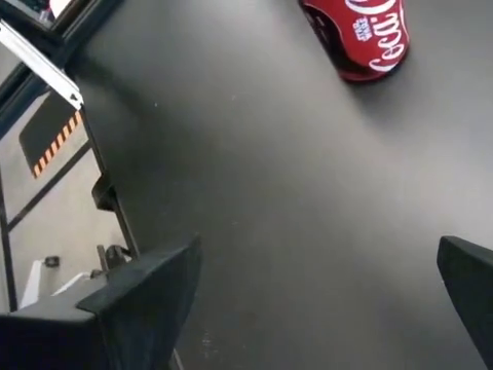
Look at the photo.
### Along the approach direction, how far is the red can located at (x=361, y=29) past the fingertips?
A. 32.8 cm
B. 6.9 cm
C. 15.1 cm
C

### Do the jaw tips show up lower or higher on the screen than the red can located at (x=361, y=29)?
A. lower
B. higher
A

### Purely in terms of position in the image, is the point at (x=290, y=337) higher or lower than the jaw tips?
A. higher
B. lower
B

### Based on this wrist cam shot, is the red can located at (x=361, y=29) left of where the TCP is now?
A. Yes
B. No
B

